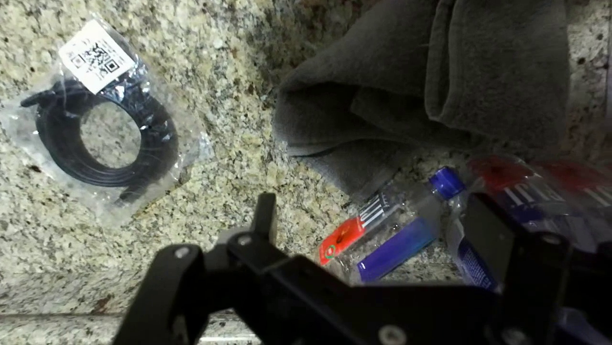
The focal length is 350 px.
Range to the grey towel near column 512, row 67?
25.4 cm
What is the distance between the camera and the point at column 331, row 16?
33.4 cm
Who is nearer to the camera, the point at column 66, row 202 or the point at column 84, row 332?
the point at column 84, row 332
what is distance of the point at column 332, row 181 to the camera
39.7 cm
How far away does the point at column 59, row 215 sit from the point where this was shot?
44.7 cm
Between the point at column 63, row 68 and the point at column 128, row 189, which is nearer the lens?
the point at column 63, row 68
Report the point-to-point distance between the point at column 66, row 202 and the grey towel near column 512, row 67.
49.8 cm
